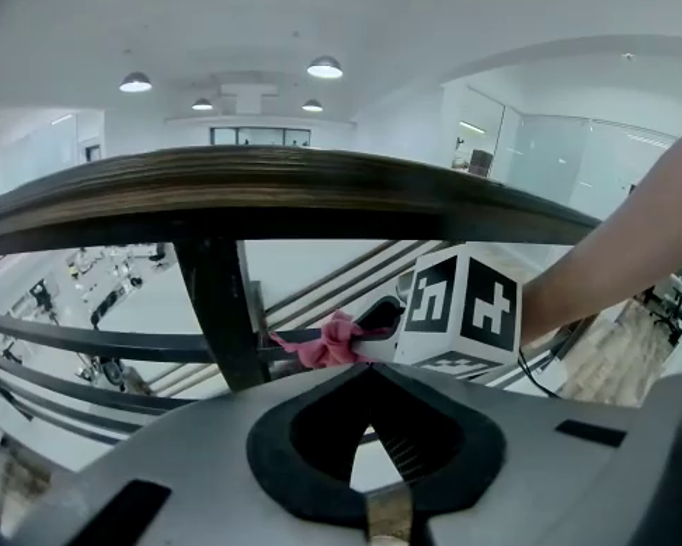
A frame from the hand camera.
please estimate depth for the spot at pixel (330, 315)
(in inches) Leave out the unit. 90.8
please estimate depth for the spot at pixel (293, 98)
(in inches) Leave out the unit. 206.4
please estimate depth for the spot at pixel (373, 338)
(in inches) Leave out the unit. 9.3
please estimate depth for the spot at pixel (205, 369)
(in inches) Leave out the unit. 95.4
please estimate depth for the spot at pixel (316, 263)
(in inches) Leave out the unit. 78.4
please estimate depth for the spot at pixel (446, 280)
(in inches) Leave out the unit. 5.2
